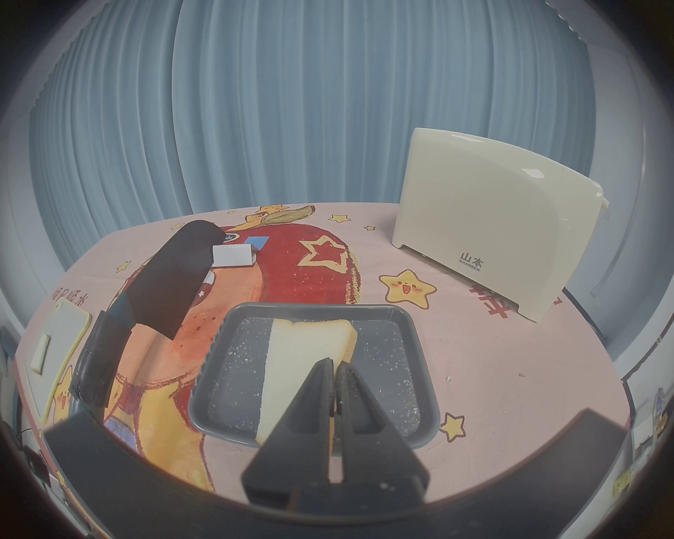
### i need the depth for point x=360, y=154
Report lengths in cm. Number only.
76.9

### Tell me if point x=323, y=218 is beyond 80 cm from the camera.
No

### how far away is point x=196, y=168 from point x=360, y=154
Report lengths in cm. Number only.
82.3

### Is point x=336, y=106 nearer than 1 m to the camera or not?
Yes

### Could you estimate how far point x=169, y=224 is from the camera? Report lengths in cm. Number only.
36.2

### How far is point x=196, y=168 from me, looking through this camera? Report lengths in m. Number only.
0.708

